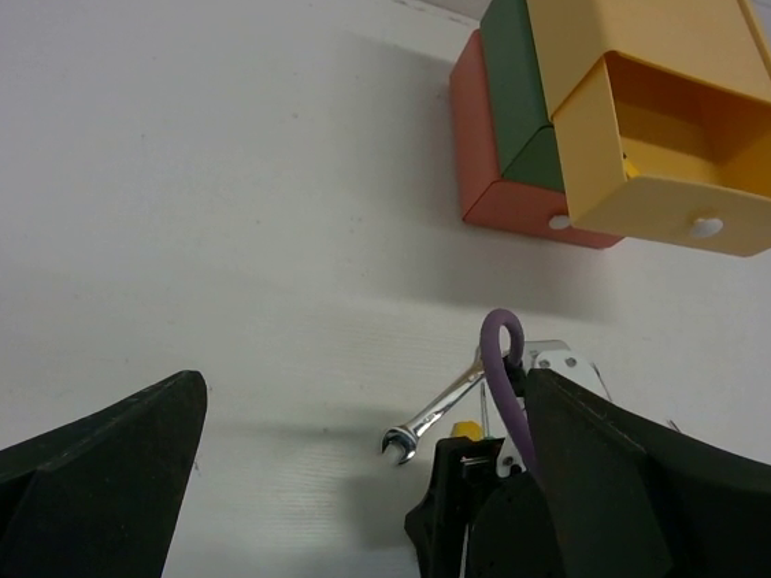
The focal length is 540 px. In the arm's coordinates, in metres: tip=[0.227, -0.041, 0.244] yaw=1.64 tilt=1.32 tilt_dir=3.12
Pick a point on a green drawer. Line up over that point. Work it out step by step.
Green drawer: at (525, 102)
Where the gripper would land: (258, 487)
Error right in the picture ≈ 0.173 m
Error up in the picture ≈ 0.295 m
Picture right, in the arm's axes = (cos(yaw), sin(yaw)) = (cos(1.64), sin(1.64)) = (-0.069, 0.998)
Picture up, in the arm's axes = (-sin(yaw), cos(yaw)) = (-0.998, -0.069)
Move = error right × picture right + error up × picture up = 0.173 × (-0.069, 0.998) + 0.295 × (-0.998, -0.069) = (-0.306, 0.152) m
New position = tip + move = (0.227, -0.041) + (-0.306, 0.152) = (-0.079, 0.111) m
Length of the move = √((-0.306)² + 0.152²) = 0.342 m
Lined up before moving (within 0.02 m)? 0.342 ≥ 0.02, so no
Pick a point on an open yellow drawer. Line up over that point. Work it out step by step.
Open yellow drawer: at (688, 191)
Where the gripper would land: (258, 487)
Error right in the picture ≈ 0.226 m
Error up in the picture ≈ 0.163 m
Picture right, in the arm's axes = (cos(yaw), sin(yaw)) = (cos(1.64), sin(1.64)) = (-0.069, 0.998)
Picture up, in the arm's axes = (-sin(yaw), cos(yaw)) = (-0.998, -0.069)
Move = error right × picture right + error up × picture up = 0.226 × (-0.069, 0.998) + 0.163 × (-0.998, -0.069) = (-0.178, 0.214) m
New position = tip + move = (0.227, -0.041) + (-0.178, 0.214) = (0.049, 0.173) m
Length of the move = √((-0.178)² + 0.214²) = 0.278 m
Lined up before moving (within 0.02 m)? 0.278 ≥ 0.02, so no
